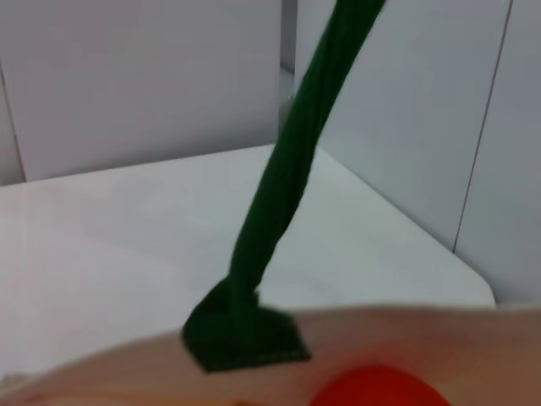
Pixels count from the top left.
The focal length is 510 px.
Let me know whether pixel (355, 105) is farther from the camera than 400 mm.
yes
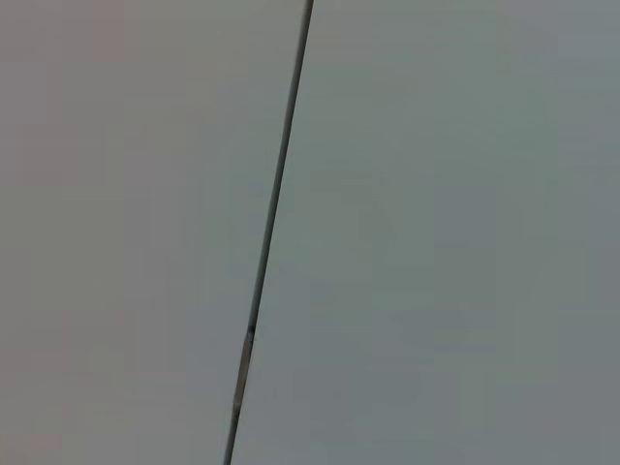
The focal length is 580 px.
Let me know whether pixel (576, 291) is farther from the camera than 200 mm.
yes
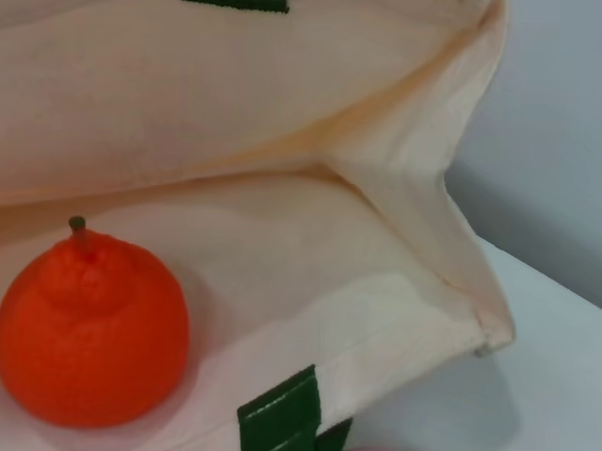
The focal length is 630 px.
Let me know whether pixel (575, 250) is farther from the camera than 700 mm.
no
